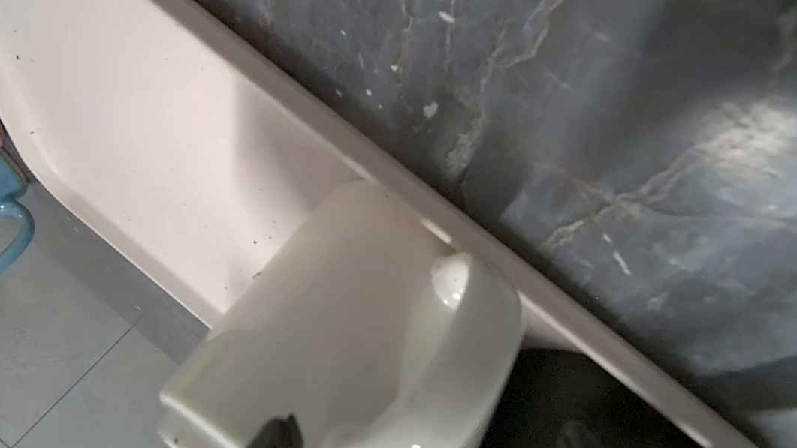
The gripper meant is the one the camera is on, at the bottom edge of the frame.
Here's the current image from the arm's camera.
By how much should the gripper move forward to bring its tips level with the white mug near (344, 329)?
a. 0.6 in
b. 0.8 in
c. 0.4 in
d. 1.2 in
d.

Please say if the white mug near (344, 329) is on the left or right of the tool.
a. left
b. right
a.

